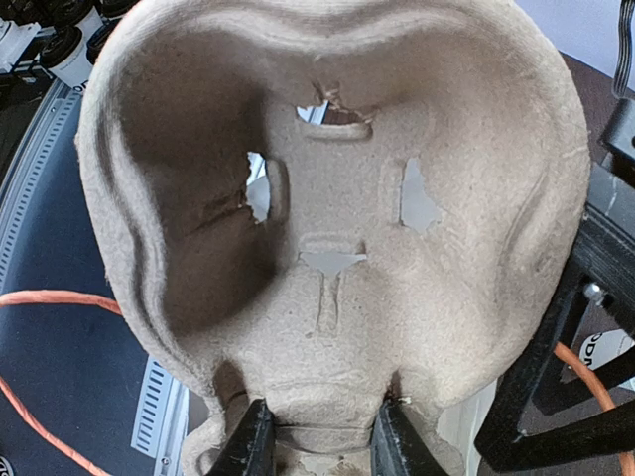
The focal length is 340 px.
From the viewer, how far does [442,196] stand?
3.41 inches

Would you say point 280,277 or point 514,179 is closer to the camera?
point 514,179

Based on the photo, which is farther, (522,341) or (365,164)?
(365,164)

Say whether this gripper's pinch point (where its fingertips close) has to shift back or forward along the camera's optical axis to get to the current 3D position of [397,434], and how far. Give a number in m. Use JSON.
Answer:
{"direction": "back", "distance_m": 0.022}

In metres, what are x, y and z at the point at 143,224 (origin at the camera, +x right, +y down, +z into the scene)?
(-0.039, -0.002, 0.066)

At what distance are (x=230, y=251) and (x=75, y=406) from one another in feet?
1.534

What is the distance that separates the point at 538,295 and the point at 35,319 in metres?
0.587

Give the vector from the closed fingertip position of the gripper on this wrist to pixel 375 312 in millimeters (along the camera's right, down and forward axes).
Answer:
(14, -32, 4)

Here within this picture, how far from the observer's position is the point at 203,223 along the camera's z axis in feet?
0.268

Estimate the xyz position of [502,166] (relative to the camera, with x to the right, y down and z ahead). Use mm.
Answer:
(41, -16, 68)

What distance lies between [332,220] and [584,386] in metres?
0.122

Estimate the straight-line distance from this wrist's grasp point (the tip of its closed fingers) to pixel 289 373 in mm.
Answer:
22

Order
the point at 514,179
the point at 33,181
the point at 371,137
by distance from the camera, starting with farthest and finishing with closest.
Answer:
the point at 33,181 > the point at 371,137 > the point at 514,179

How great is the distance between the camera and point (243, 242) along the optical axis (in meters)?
0.096

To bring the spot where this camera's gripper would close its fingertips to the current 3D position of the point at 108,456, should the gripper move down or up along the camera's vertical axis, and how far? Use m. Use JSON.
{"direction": "down", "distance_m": 0.246}

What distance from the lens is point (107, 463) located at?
1.053 ft

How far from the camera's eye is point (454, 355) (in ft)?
0.269

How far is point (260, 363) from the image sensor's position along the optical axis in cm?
8.7

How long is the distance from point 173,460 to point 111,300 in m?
0.221

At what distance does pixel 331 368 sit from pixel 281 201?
5.0 cm

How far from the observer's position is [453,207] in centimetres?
8.4

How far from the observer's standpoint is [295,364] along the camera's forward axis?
0.086 m

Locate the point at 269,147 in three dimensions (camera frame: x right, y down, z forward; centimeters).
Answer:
(-1.5, -2.5, 9.3)

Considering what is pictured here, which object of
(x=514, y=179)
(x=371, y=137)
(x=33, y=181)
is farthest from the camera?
(x=33, y=181)

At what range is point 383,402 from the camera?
0.276 ft

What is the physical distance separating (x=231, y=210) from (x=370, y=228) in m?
0.042

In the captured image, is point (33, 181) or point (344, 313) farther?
point (33, 181)
